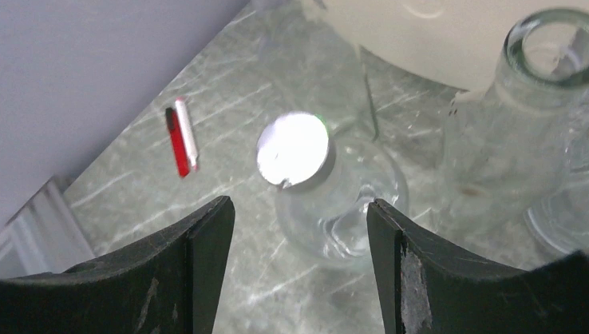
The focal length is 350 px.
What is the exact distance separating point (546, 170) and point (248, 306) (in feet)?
1.017

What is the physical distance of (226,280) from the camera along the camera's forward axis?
1.263 feet

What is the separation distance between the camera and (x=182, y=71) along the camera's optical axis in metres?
0.502

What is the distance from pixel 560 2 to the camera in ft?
0.636

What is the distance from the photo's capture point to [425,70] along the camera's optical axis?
0.351 metres

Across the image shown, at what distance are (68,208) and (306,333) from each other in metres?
0.369

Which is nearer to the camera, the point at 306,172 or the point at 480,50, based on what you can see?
the point at 306,172

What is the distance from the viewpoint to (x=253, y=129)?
0.433 meters

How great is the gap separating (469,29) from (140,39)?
1.301 feet

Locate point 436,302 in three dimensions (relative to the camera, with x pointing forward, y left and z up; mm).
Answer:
(66, -28, -26)

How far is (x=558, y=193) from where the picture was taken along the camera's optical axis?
0.998ft

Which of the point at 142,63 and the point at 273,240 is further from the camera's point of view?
the point at 142,63

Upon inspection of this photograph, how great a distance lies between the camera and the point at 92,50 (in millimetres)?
430

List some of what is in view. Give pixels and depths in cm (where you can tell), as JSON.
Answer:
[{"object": "open-mouthed clear bottle", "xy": [555, 53]}, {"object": "silver-capped clear bottle", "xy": [292, 153]}, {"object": "small red-and-white stick", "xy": [187, 132], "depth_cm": 45.7}, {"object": "container", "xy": [464, 5], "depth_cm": 24.0}]

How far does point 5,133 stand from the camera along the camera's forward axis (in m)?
0.427

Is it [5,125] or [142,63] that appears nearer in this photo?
[5,125]

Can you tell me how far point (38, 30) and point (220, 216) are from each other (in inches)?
15.21

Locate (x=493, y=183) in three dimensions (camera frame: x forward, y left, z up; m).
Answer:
(0.154, -0.092, -0.008)
